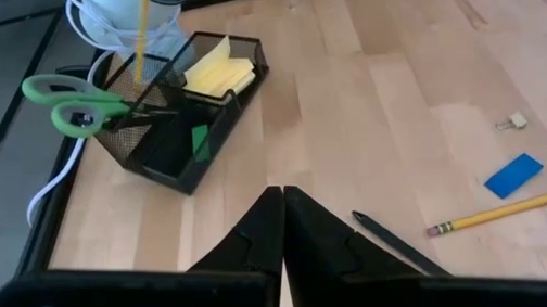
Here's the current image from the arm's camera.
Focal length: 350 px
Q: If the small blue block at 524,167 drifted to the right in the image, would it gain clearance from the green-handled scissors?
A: yes
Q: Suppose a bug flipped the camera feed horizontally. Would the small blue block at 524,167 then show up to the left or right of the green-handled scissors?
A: left
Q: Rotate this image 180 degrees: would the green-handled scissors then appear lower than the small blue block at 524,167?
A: yes
